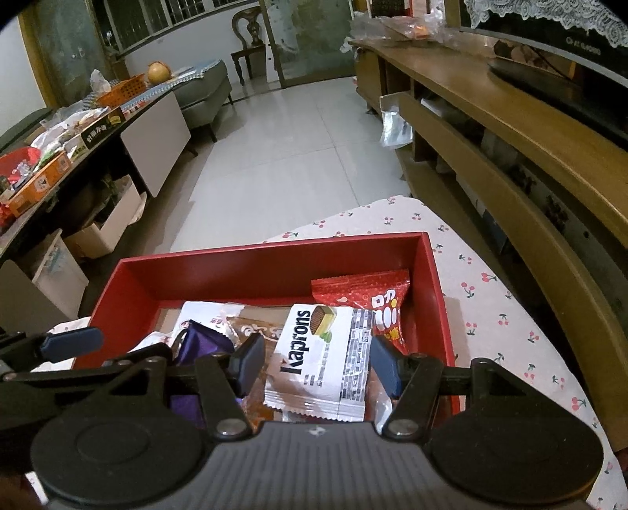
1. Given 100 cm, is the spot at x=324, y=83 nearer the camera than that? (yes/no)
No.
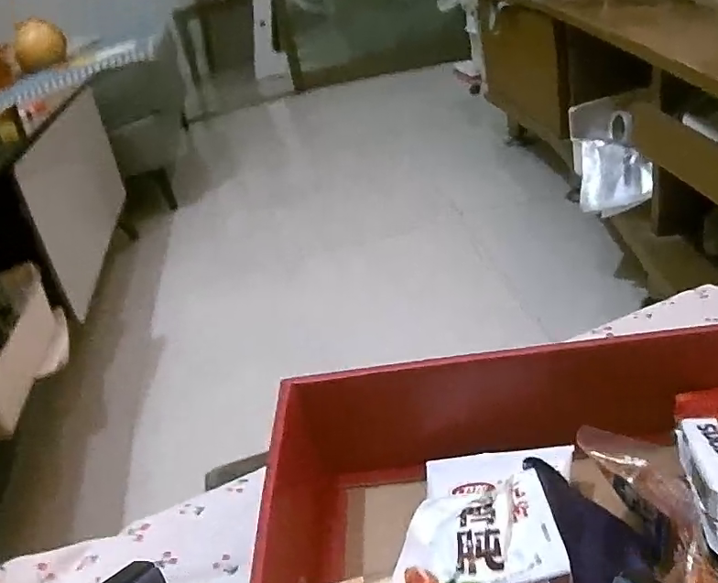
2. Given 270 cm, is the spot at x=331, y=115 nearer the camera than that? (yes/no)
Yes.
